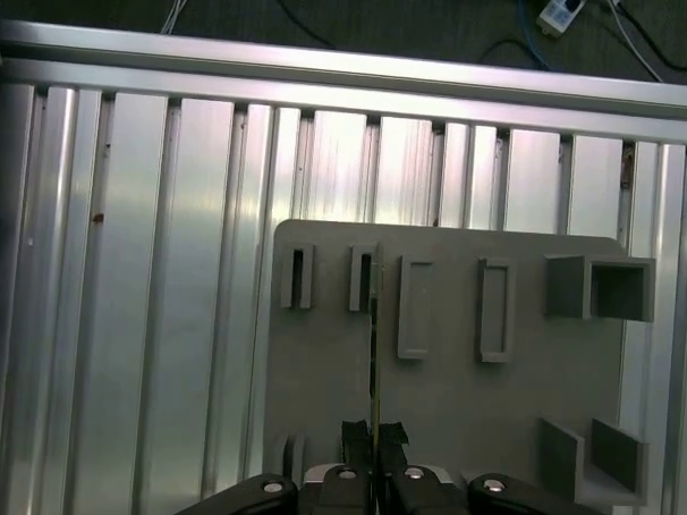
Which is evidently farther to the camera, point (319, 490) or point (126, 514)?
point (126, 514)

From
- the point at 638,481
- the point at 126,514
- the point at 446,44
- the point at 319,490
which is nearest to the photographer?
the point at 319,490

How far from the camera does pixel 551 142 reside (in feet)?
0.90

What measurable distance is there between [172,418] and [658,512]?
0.30m

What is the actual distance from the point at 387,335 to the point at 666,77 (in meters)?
1.31

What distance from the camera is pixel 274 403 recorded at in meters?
0.25

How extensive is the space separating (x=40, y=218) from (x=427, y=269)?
0.23 metres

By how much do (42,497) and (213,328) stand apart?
0.459 feet

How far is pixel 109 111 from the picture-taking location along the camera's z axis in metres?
0.27

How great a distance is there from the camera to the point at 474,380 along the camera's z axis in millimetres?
258

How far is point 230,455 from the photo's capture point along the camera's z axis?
0.851 feet

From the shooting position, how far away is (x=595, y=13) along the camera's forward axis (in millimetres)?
1153

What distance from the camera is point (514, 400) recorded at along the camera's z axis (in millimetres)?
258

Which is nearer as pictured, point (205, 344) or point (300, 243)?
point (300, 243)

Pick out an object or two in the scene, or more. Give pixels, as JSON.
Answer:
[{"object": "ram", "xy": [375, 355]}]

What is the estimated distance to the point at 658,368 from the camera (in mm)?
270

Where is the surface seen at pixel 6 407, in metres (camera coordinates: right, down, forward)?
(-0.198, 0.088, 0.257)

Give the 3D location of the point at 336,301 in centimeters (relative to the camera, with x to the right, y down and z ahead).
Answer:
(-0.4, 2.5, 25.8)
